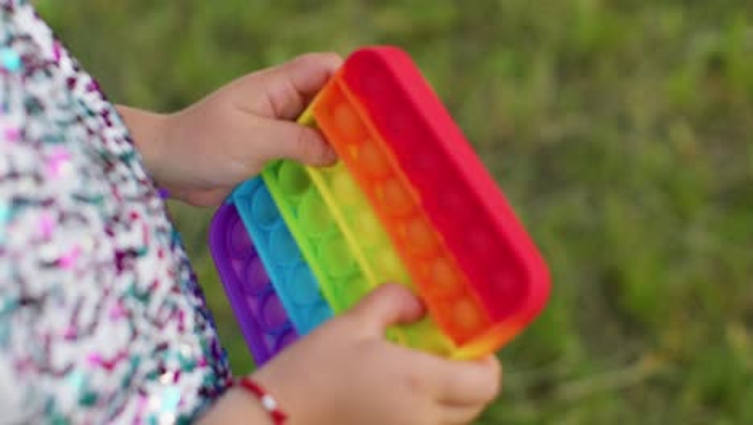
How long would a straight line from the rainbow fidget toy at (378,224) to the spot at (396,129) be? Answer in inches.
1.6 inches

What is the Euclidean distance between the spot at (58,126) and the spot at (58,338)? Answer in inches.
3.5 inches

Let me know the depth of the rainbow fidget toy at (378,224). Answer in inches.
25.2 inches

please estimate depth for the spot at (58,126)
Answer in inches.
25.8 inches

What's the depth of the spot at (396,129) in this frame? Answer in inches.
24.7 inches

So is the spot at (330,248) further from the camera than 60 inches, would you say?
No

how about the spot at (58,338), is it farther than 30 inches from the camera
No

